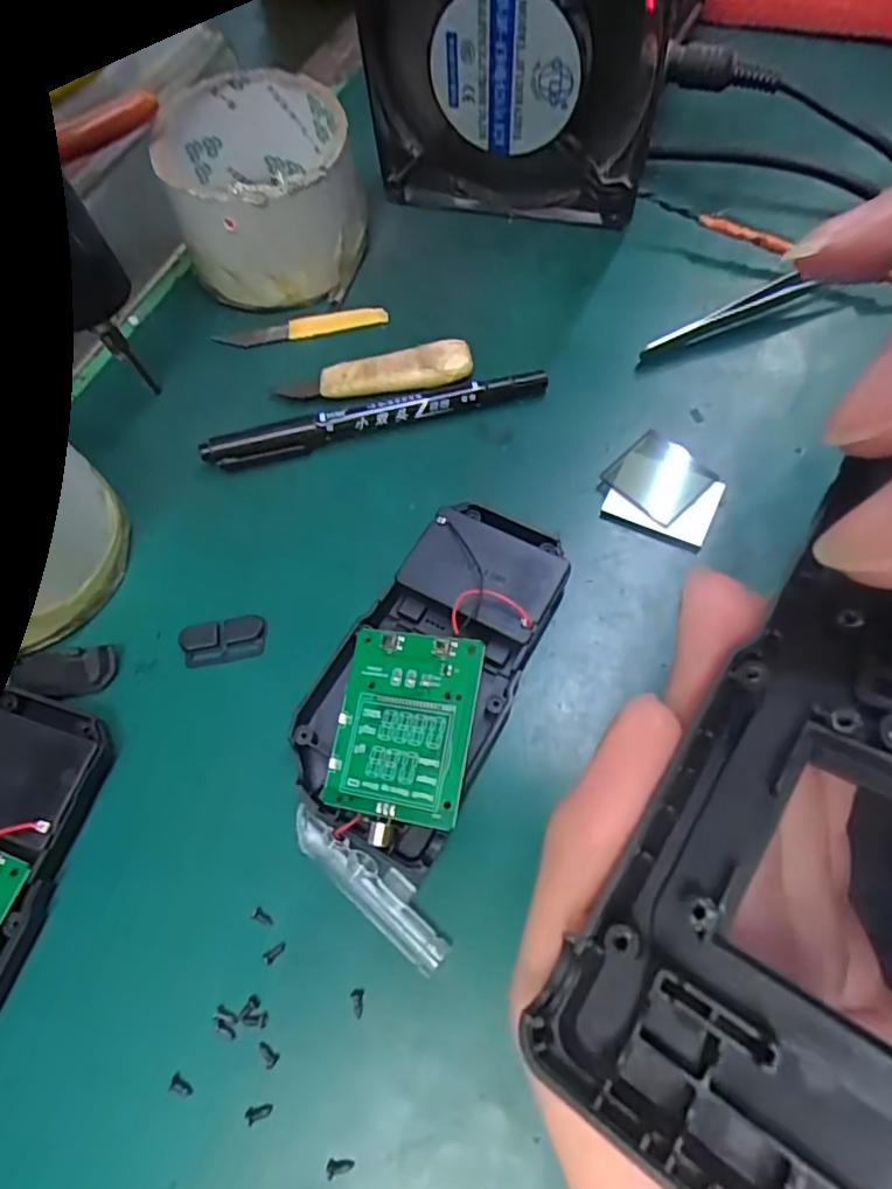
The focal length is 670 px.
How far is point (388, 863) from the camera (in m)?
0.20
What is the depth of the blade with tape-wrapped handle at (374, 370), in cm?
27.6
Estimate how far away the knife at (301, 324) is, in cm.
29.5
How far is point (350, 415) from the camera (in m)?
0.26
